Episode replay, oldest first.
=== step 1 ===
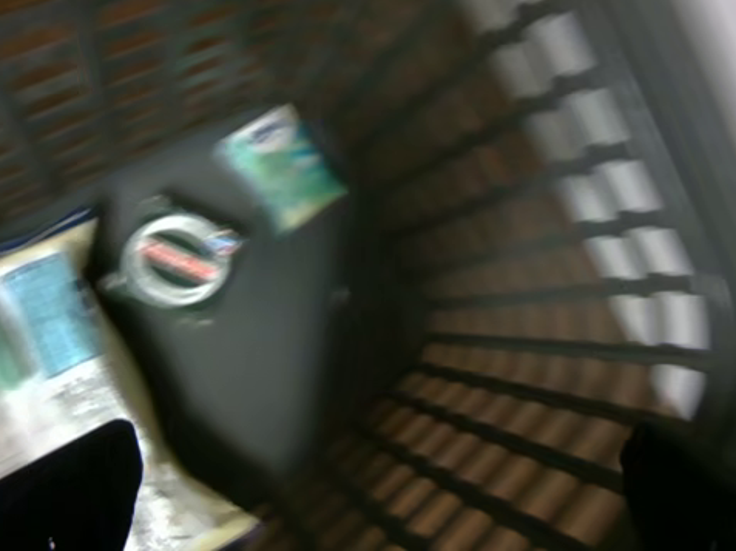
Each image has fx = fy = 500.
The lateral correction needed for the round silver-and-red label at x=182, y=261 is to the left.
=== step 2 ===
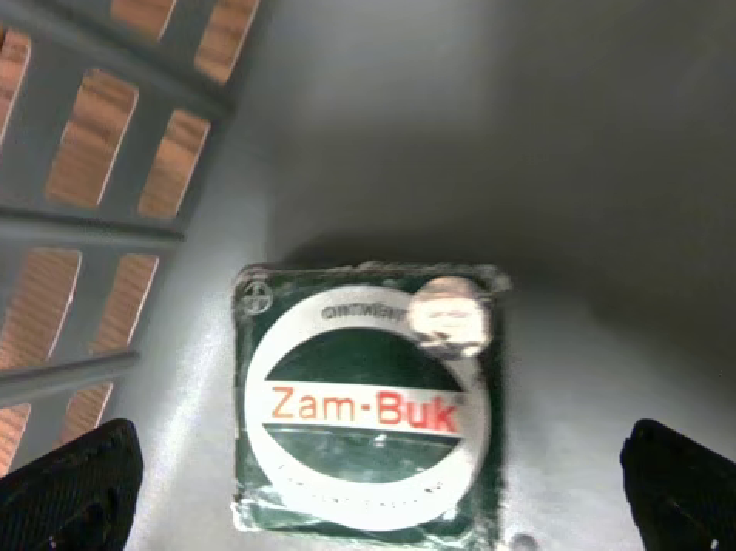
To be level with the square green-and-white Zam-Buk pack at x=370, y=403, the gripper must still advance 12 millimetres.
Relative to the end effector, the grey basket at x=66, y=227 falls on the left.
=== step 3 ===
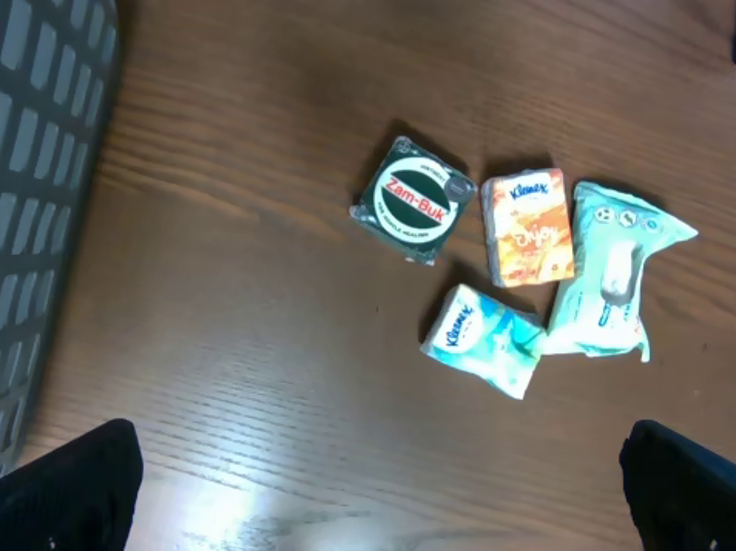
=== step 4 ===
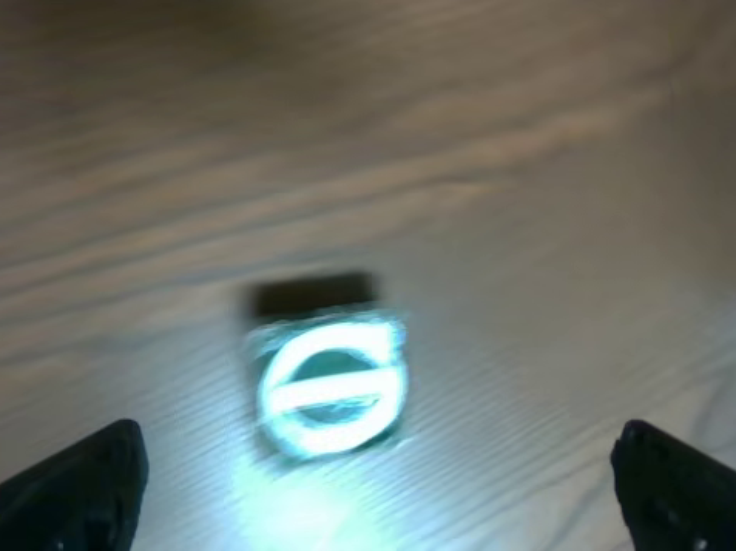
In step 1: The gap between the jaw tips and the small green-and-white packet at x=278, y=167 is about 307 millimetres.
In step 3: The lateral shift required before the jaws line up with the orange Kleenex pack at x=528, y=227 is 100 millimetres right.
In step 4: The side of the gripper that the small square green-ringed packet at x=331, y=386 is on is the left.
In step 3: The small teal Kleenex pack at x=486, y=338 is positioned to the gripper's right.
